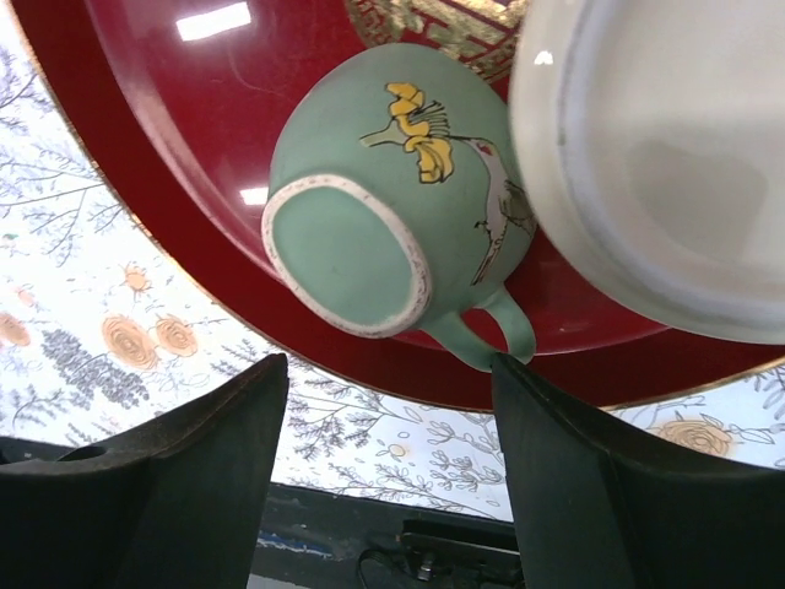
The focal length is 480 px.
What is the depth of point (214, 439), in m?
0.088
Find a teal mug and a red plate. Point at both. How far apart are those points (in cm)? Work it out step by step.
Teal mug: at (399, 226), depth ≈ 11.1 cm
Red plate: at (671, 361), depth ≈ 16.4 cm
Difference across the image ≈ 10.1 cm
Depth difference = 16.4 − 11.1 = 5.3 cm
Straight-line distance = √(difference across the image² + depth difference²) = √(10.1² + 5.3²) = 11.4 cm
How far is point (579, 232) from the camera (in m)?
0.078
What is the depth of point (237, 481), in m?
0.100
